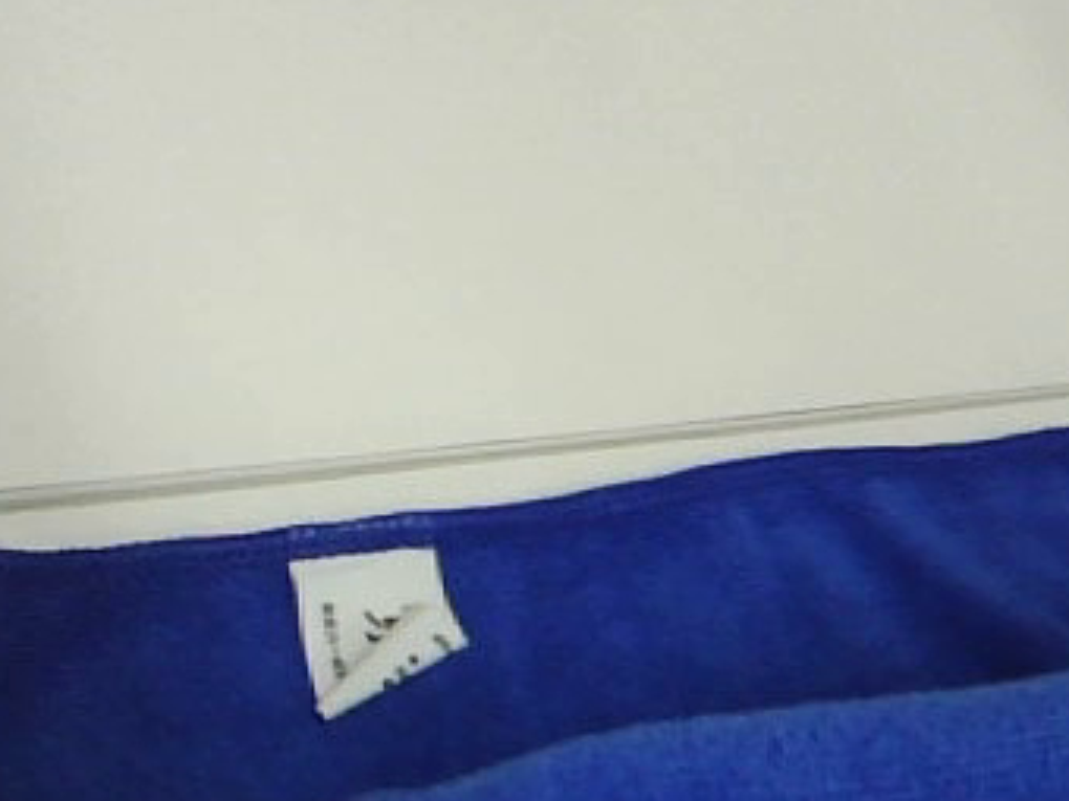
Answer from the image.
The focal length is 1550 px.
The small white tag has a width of 2.4cm.
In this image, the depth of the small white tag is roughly 24.3cm.
